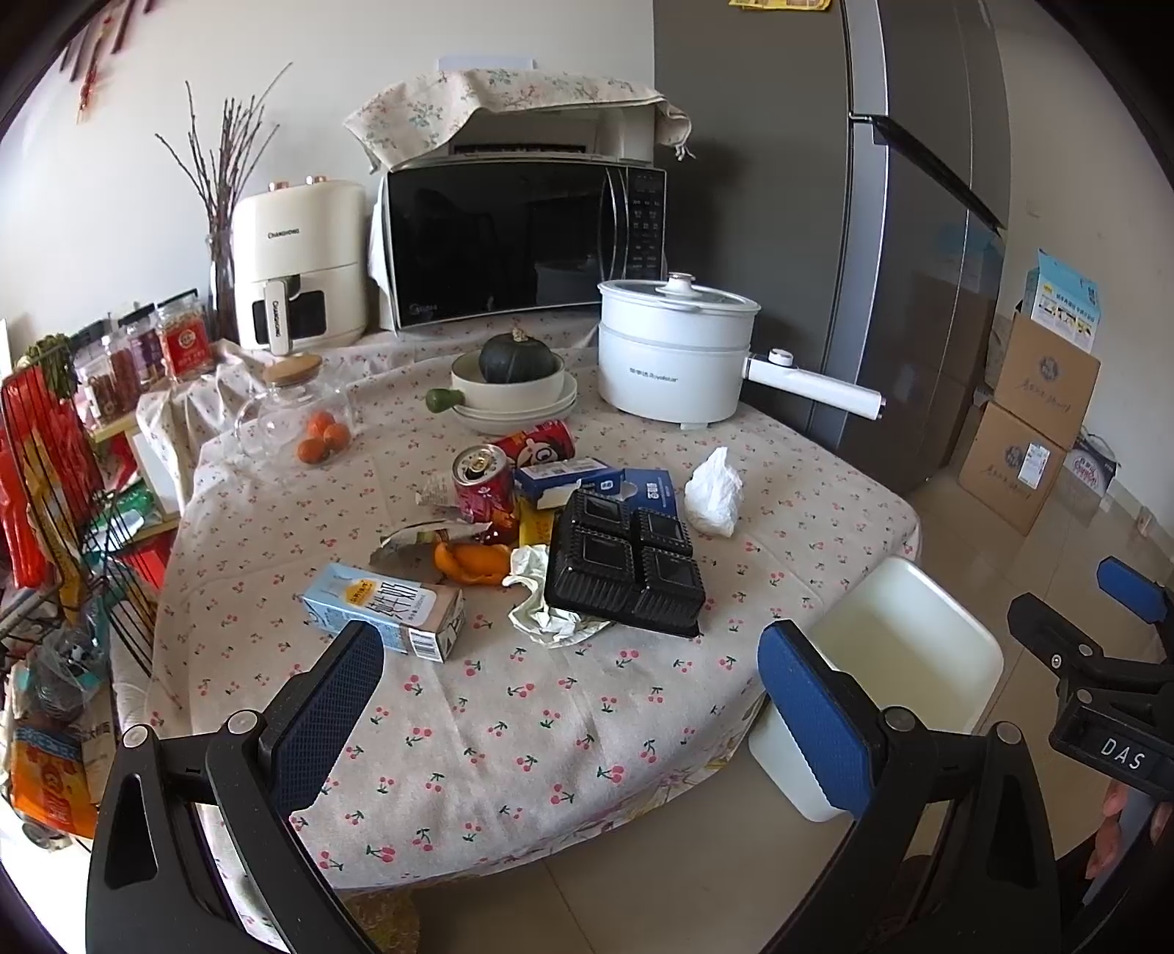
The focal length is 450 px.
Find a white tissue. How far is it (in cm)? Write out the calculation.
Position in the image: (715, 488)
Edges: (703, 532), (726, 448)
Apparent size = √((726 - 703)² + (532 - 448)²) = 87 px
Physical size ≈ 8.0 cm
Depth = focal length · physical size / apparent size = 450 · 8.0 / 87 = 41.4 cm
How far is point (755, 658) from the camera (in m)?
0.292
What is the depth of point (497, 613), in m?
0.340
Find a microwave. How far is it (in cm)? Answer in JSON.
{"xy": [483, 233], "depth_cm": 56.3}
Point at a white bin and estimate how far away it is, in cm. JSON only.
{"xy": [907, 641], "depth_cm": 44.5}
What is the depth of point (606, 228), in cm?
63.2
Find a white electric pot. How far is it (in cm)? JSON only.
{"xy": [674, 343], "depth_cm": 53.3}
